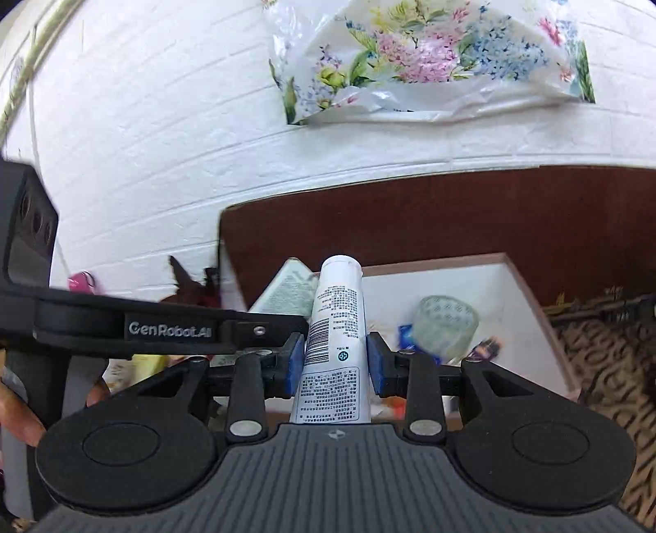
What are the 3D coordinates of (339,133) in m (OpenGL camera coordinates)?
(0.004, 0.189, -0.407)

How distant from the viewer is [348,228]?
44.0 cm

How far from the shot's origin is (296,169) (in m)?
0.44

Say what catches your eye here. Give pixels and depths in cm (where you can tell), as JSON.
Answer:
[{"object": "crumpled plastic sheet", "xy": [431, 58], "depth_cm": 30.0}, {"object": "brown-and-tan patterned cloth", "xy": [607, 361]}]

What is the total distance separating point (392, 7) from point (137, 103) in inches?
18.95

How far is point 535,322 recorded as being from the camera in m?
0.28

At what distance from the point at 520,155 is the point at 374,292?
0.999ft

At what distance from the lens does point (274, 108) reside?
1.332ft

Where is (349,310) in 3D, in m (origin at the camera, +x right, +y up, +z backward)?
(0.006, -0.021, -0.142)

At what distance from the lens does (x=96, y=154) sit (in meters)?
0.49

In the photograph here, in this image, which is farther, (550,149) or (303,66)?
(550,149)

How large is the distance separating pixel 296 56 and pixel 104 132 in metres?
0.47

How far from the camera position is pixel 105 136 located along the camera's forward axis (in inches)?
18.60

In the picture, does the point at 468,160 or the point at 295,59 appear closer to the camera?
the point at 295,59

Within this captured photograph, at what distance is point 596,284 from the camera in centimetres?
37.4

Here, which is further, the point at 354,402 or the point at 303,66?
the point at 303,66

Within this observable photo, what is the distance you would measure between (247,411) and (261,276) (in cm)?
45.8

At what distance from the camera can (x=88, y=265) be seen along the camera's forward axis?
63.2 centimetres
